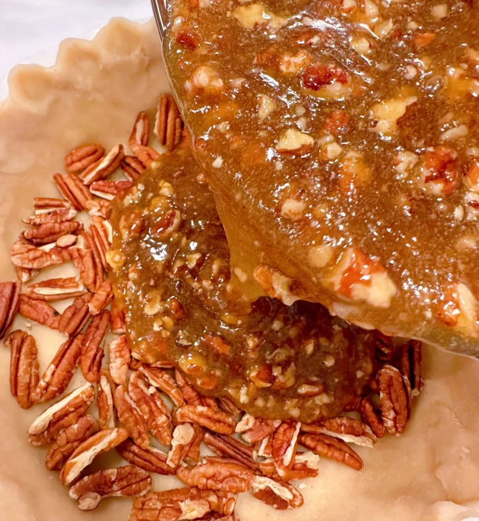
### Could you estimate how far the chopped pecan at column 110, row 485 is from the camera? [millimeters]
Approx. 295 mm

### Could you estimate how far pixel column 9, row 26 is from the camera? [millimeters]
Approx. 324 mm

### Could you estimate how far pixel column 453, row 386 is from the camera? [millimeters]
Approx. 296 mm

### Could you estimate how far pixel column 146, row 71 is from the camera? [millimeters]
Approx. 328 mm

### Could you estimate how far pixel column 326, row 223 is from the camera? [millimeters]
Approx. 226 mm

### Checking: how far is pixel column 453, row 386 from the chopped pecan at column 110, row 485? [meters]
Approx. 0.130 m

